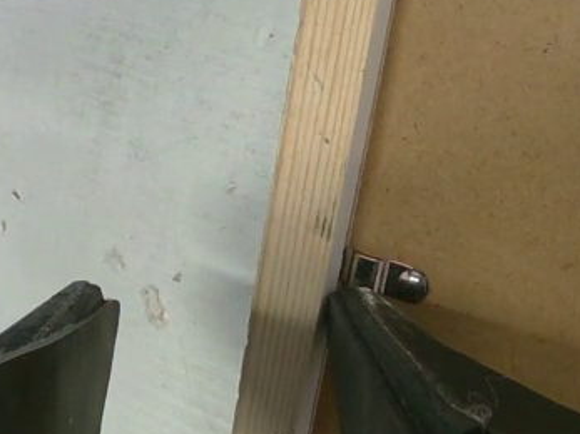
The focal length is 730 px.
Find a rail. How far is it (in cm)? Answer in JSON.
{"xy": [341, 116], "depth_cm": 13.6}
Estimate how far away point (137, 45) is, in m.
0.180
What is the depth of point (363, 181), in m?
0.148
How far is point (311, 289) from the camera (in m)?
0.145
